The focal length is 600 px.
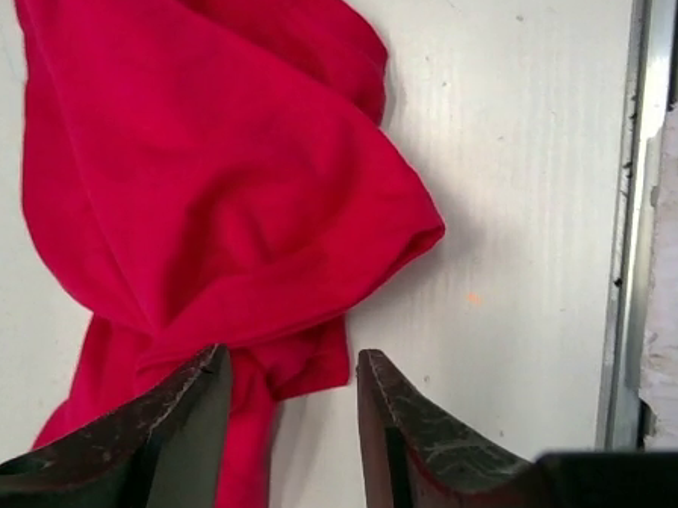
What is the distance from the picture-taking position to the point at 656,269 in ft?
0.74

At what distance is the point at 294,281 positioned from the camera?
0.25 m

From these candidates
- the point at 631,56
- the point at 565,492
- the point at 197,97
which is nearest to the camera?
the point at 565,492

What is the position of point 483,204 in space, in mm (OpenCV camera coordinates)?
(60, -20, 254)

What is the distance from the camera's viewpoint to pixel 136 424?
92 mm

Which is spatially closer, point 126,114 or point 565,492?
point 565,492

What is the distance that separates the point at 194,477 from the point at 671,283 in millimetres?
193

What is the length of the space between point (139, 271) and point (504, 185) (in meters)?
0.16

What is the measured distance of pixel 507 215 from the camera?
9.84 inches

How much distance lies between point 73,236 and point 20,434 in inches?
5.69

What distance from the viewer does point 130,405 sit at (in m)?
0.10

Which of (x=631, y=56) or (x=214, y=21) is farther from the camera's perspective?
(x=214, y=21)

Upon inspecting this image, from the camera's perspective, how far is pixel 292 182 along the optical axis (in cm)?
25.0

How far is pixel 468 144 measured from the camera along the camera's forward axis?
0.26 m

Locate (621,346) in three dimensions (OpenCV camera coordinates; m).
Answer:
(0.110, 0.036, 0.233)

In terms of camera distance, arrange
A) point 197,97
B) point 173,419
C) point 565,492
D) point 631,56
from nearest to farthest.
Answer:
point 565,492, point 173,419, point 631,56, point 197,97

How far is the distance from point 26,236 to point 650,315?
334 mm

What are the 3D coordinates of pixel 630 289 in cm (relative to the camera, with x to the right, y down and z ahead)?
(11.2, 1.4, 23.2)

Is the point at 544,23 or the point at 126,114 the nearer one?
the point at 544,23

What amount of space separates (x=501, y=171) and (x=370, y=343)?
94mm

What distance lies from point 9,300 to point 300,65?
0.24 meters

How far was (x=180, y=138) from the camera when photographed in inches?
10.35

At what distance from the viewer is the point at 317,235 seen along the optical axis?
257 mm
